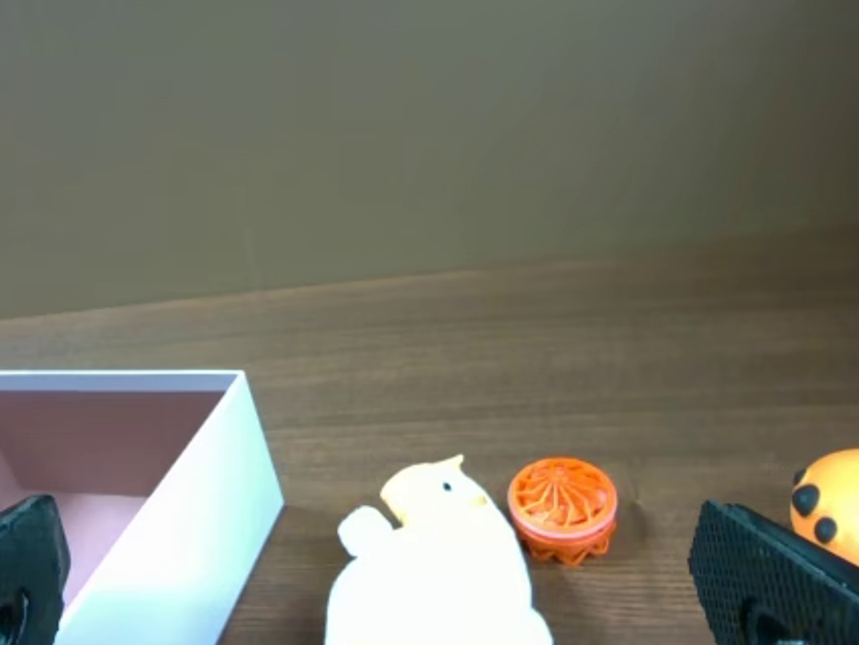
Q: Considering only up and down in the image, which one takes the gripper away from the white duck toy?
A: up
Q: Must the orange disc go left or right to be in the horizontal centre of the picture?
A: left
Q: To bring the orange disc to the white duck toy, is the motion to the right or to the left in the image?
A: left
